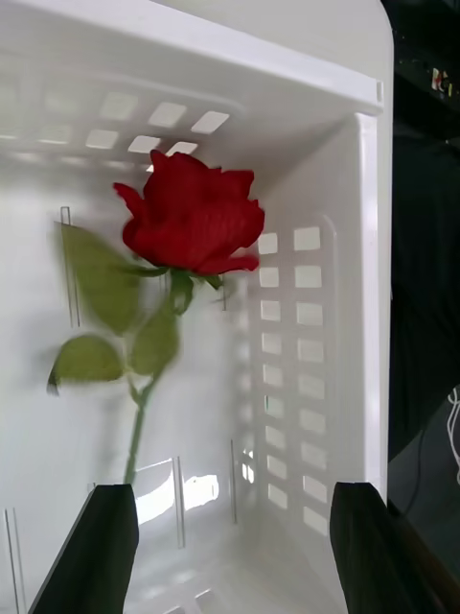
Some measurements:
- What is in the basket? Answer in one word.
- Rose
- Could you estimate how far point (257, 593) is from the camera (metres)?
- Roughly 0.280 m.
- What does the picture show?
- A red rose with green leaves lies in a white plastic basket, with two dark gripper fingers at the bottom edge.
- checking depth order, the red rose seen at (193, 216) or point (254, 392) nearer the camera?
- The red rose seen at (193, 216).
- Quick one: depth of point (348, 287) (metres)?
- Roughly 0.224 m.
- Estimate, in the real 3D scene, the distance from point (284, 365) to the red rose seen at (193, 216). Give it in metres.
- Roughly 0.132 m.
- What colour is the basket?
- The basket is white.
